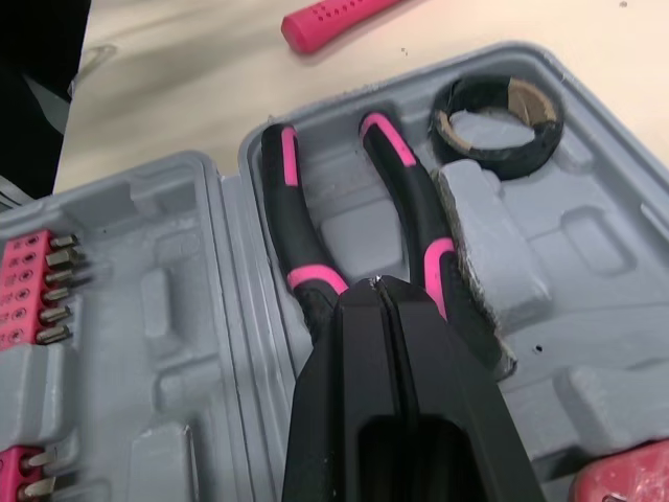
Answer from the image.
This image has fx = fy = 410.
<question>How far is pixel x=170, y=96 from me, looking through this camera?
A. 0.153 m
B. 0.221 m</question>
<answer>B</answer>
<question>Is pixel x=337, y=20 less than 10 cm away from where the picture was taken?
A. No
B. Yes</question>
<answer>A</answer>
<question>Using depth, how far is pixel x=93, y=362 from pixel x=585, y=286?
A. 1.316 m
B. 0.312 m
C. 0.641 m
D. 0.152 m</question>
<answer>D</answer>
